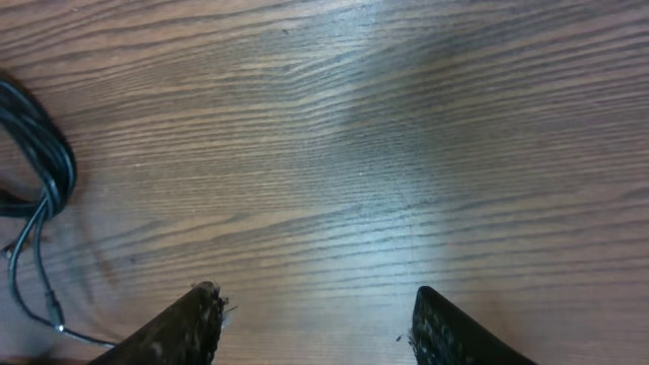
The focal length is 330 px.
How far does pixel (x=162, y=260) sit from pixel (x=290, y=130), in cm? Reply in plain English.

The 3D distance between pixel (x=290, y=130) and pixel (x=162, y=260) comes to 16.9 centimeters.

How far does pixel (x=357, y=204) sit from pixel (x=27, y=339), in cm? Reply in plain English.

The 3D distance between pixel (x=27, y=339) and pixel (x=357, y=204) comes to 45.7 centimeters.

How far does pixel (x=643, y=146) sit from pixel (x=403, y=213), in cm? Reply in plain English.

The 3D distance between pixel (x=403, y=213) and pixel (x=643, y=146) comes to 12.1 centimeters.

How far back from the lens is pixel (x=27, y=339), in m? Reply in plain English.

The camera sees pixel (x=27, y=339) at a depth of 0.395 meters.

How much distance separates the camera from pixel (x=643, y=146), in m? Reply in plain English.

Pixel (x=643, y=146) appears at a camera distance of 0.158 meters.

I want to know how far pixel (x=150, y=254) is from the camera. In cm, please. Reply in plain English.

Looking through the camera, pixel (x=150, y=254) is about 27.5 centimeters away.

